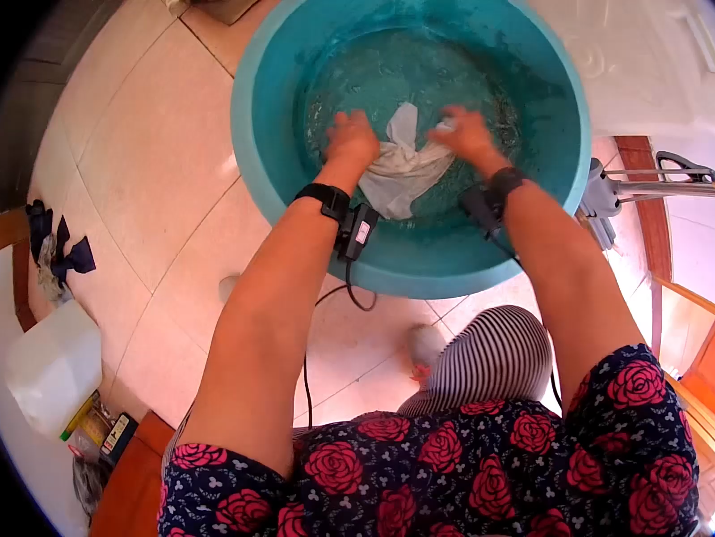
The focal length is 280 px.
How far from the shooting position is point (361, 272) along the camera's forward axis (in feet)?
1.114

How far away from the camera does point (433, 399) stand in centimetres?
33.2

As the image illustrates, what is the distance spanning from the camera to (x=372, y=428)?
20.6 cm

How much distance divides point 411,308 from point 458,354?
26.8 centimetres

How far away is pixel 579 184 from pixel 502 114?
0.214 meters

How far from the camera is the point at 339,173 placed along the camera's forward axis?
0.292 metres

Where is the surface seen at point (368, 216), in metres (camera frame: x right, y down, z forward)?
(0.013, -0.061, 0.322)

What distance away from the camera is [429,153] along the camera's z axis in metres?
0.454

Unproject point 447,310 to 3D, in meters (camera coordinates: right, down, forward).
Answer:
(0.196, 0.094, 0.578)

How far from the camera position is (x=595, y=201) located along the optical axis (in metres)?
0.411

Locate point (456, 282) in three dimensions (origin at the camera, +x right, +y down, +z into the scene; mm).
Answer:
(133, 20, 356)

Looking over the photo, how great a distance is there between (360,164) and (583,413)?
1.078 feet

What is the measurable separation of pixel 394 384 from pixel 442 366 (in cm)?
33.8

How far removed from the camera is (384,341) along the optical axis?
58.9 centimetres

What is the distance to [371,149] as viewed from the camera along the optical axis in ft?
1.059

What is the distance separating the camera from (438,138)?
0.421m

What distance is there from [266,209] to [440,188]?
314 millimetres
